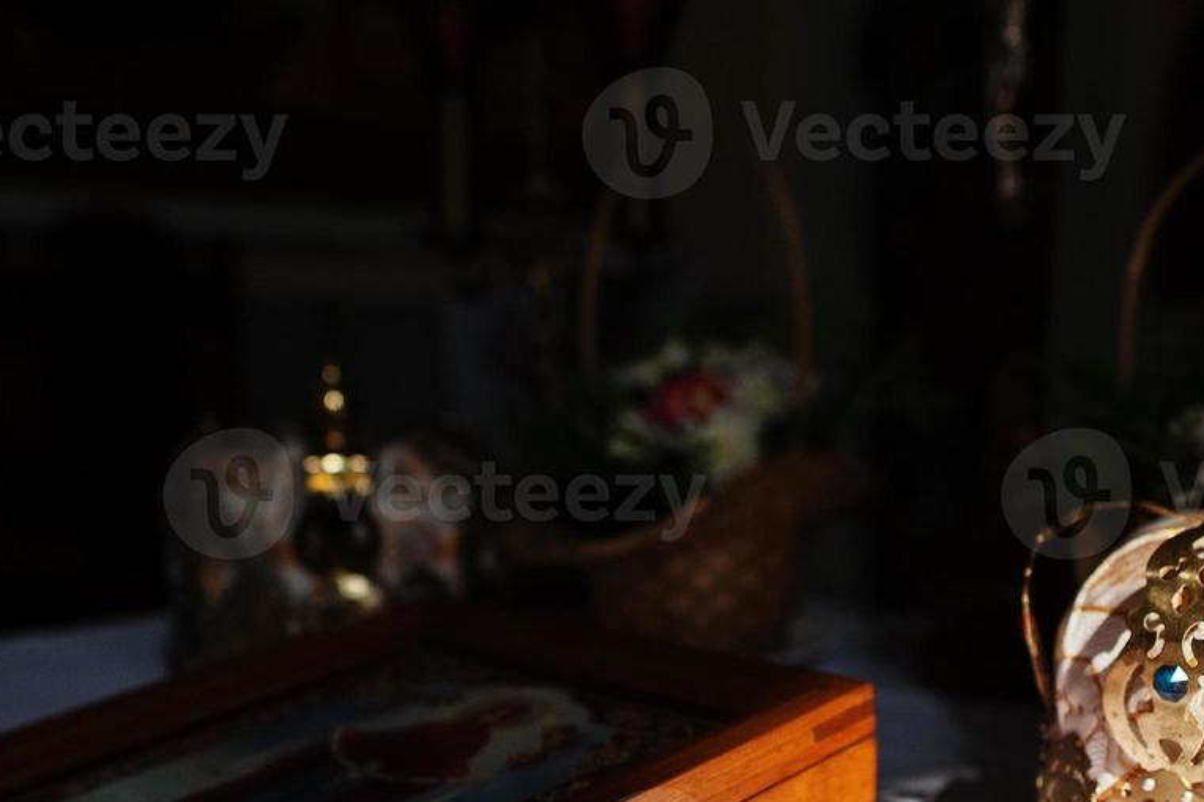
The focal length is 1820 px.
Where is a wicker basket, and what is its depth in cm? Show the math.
Position in the image: (725, 520)
Edge pixels: (687, 640), (766, 167)
Span in pixels = sqrt((766 - 687)^2 + (640 - 167)^2) = 480 px
True span ≈ 29.1 cm
Depth = focal length * true span / span in pixels = 1820 * 29.1 / 480 = 110.3 cm
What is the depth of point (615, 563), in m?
1.097
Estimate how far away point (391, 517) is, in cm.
111.3
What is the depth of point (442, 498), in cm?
111.5
